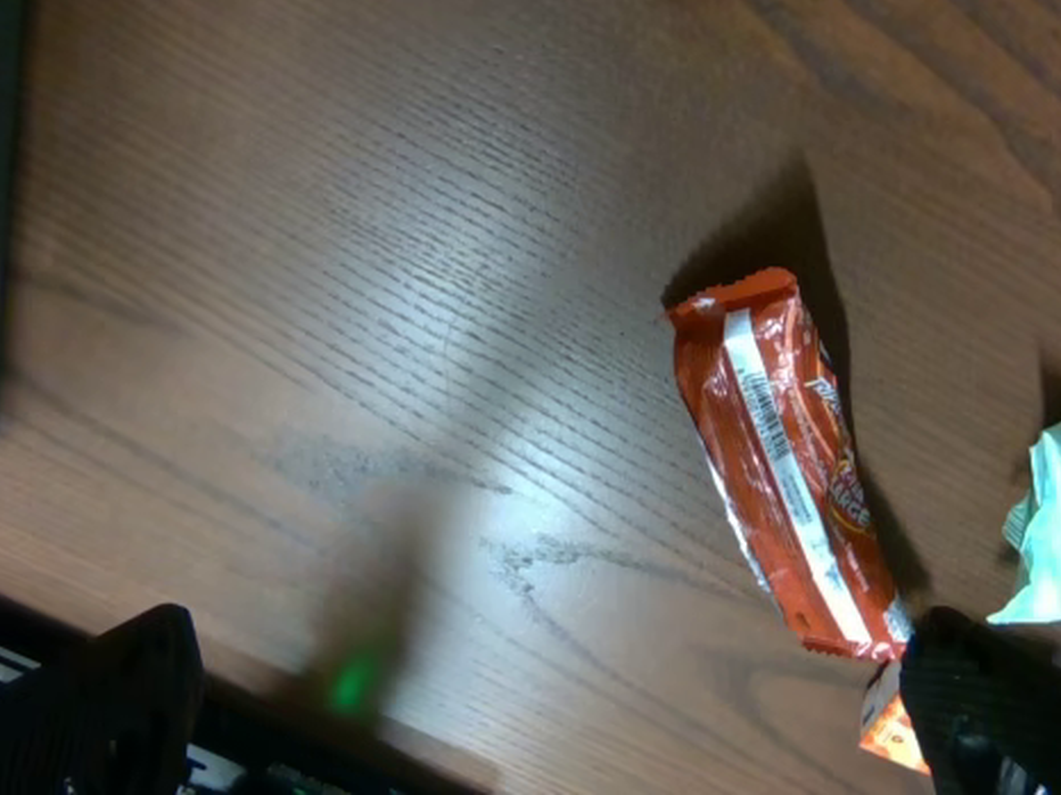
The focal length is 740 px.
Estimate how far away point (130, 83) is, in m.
0.247
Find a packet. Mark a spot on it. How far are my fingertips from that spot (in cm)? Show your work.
Where the fingertips would meet: at (540, 648), depth ≈ 9.5 cm
Packet: at (752, 365), depth ≈ 23.4 cm
Ahead = object depth − fingertip depth = 23.4 − 9.5 = 13.9 cm
Right of the fingertips ≈ 6.6 cm
Down from the fingertips ≈ -4.0 cm
Distance = √(ahead² + right² + down²) = √(13.9² + 6.6² + (-4.0)²) = 15.9 cm
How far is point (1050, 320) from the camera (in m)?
0.242
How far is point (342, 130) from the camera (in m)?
0.245
